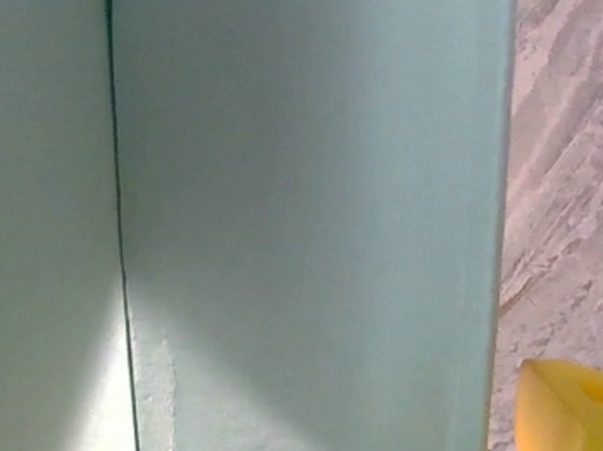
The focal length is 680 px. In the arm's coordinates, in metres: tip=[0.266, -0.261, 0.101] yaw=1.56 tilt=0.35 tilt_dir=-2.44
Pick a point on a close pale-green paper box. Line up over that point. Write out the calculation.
Close pale-green paper box: at (307, 78)
Going straight down, the gripper lands at: (324, 401)
Gap right in the image ≈ 0.003 m
Gap up in the image ≈ 0.047 m
Image right, in the arm's axes = (cos(yaw), sin(yaw)) = (cos(1.56), sin(1.56)) = (0.011, 1.000)
Image up, in the arm's axes = (-sin(yaw), cos(yaw)) = (-1.000, 0.011)
Move = gap right × image right + gap up × image up = 0.003 × (0.011, 1.000) + 0.047 × (-1.000, 0.011) = (-0.047, 0.004) m
New position = tip + move = (0.266, -0.261) + (-0.047, 0.004) = (0.219, -0.257) m
Length of the move = √((-0.047)² + 0.004²) = 0.047 m
Already lined up (within 0.02 m)? 0.047 ≥ 0.02, so no
